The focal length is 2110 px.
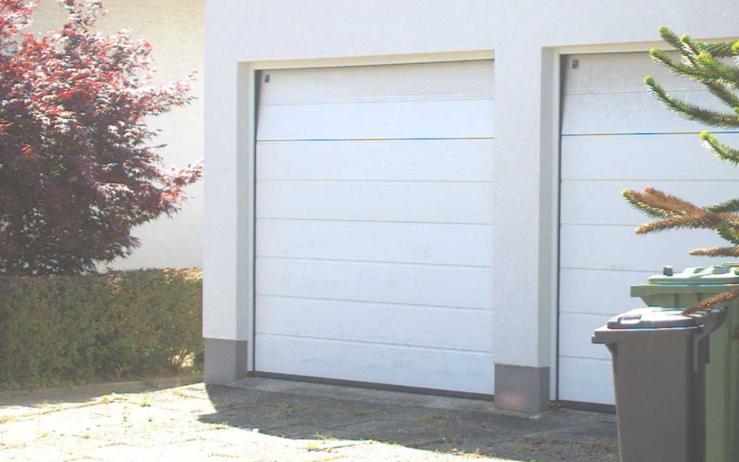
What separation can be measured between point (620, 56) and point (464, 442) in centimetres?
242

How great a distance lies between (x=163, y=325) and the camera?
56.0 feet

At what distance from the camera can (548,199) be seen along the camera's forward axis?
12526 mm

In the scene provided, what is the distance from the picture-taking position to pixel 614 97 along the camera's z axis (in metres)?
12.3

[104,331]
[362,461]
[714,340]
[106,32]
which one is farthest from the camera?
[106,32]

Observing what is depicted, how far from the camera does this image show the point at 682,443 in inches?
339

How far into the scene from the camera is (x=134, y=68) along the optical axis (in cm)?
1829

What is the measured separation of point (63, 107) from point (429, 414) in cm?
507

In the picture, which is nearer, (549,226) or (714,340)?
(714,340)

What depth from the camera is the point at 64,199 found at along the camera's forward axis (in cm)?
1677

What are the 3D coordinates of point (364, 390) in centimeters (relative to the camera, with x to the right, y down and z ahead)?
(-3, 103, 1372)

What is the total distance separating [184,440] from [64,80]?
5.94 metres

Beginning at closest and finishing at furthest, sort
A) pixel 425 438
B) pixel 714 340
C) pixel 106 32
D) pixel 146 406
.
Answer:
pixel 714 340 → pixel 425 438 → pixel 146 406 → pixel 106 32

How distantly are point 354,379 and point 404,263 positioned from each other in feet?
2.90

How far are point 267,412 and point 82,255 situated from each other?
475cm

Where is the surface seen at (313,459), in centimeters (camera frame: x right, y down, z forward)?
(-30, 121, 1120)

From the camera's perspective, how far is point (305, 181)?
1420 cm

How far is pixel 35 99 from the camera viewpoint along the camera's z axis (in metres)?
16.5

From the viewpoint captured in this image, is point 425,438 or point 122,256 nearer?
point 425,438

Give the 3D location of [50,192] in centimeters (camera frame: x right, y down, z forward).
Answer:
(-257, -30, 1708)

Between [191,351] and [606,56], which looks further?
[191,351]

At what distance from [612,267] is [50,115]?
5.93 meters

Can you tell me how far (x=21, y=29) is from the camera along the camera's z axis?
16696 millimetres
